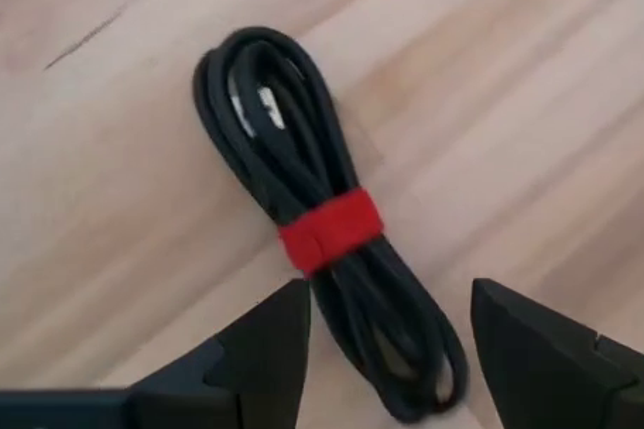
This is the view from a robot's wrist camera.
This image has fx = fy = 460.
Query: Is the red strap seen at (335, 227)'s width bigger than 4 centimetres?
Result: No.
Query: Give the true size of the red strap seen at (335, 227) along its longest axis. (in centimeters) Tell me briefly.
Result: Probably 2.8 centimetres.
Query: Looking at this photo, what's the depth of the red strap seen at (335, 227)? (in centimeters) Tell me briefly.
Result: About 12.5 centimetres.
